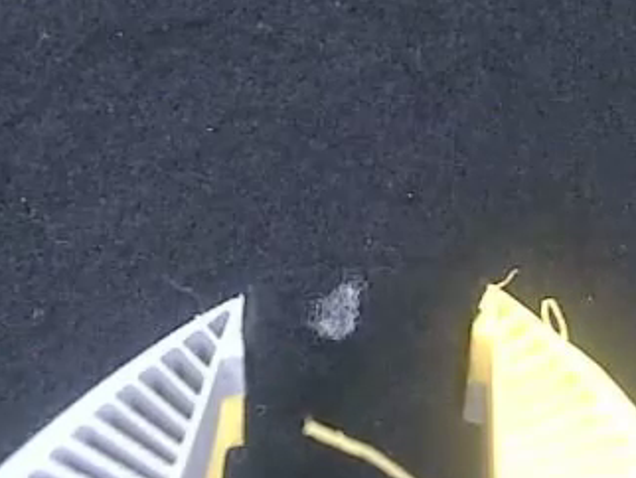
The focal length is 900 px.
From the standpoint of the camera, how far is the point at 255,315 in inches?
6.56

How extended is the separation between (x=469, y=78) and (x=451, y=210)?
0.092ft

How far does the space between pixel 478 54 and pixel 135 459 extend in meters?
0.119

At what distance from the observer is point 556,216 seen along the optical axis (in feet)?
0.618

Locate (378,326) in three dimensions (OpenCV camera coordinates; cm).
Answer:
(1.2, 1.7, 17.4)

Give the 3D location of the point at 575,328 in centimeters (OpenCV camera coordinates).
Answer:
(5.4, 1.9, 18.9)

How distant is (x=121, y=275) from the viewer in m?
0.159

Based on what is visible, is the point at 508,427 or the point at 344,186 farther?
the point at 344,186

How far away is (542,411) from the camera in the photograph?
10.9 centimetres

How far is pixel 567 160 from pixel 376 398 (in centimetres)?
6.5

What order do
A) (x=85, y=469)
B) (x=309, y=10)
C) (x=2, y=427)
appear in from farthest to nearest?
(x=309, y=10)
(x=2, y=427)
(x=85, y=469)

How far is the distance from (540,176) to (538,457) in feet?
0.319

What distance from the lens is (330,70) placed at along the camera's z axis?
0.570 feet

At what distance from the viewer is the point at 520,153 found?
18.6 cm

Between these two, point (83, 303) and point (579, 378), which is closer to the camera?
point (579, 378)

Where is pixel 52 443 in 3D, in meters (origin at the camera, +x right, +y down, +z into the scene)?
(-0.028, 0.022, 0.099)

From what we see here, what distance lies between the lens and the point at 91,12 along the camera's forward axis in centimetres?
16.0

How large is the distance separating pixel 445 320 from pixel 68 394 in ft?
0.237

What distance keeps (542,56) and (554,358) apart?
0.296ft

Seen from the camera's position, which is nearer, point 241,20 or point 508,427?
point 508,427

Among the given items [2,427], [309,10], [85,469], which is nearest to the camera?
[85,469]

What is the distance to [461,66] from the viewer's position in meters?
0.183

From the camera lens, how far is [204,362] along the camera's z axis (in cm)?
12.1
